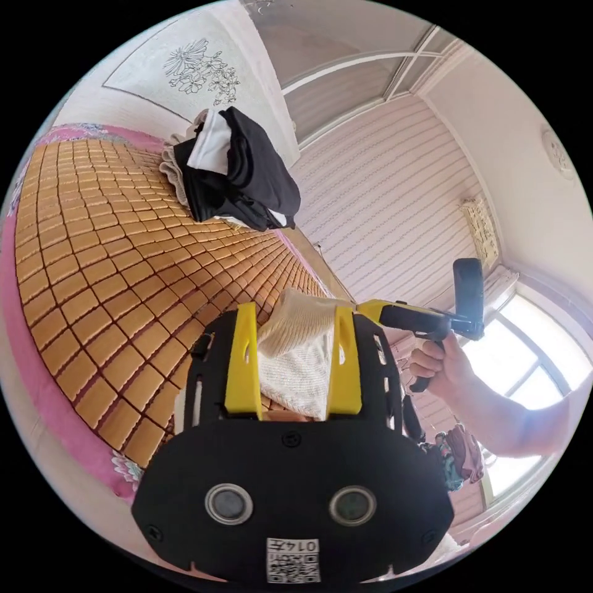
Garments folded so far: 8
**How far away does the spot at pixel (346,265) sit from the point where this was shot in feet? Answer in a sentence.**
The depth is 5.6 ft.

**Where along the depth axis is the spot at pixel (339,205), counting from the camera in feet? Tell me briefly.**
4.8 ft or so.

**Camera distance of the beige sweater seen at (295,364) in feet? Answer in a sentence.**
It's about 0.9 ft away.

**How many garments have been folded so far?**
8 garments

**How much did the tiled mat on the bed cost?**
The photo can't show what the mat cost.

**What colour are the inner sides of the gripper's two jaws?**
Yellow

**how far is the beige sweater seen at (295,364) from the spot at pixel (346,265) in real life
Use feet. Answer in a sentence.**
They're about 5.2 ft apart.

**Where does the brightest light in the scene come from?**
The window on the right

